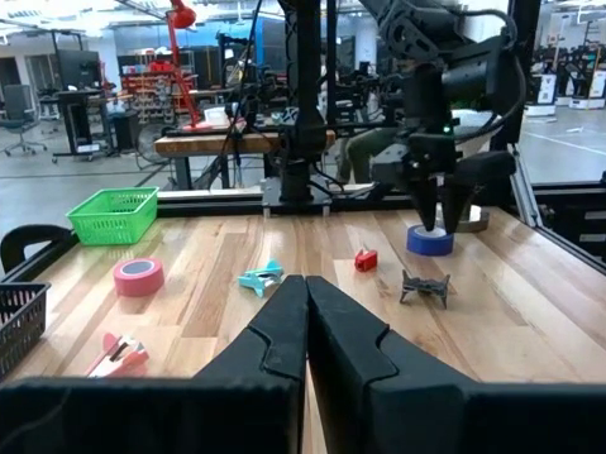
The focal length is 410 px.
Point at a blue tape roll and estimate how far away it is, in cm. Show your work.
Location: (429, 244)
Edge pixels: (408, 238), (453, 244)
Size in the image = √((453 − 408)² + (244 − 238)²) = 45 px
Real size ≈ 6.2 cm
Distance = focal length × real size ÷ size in the image = 410 × 6.2 ÷ 45 = 56.5 cm
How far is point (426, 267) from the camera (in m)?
0.55
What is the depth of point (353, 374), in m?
0.07
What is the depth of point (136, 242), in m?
0.67
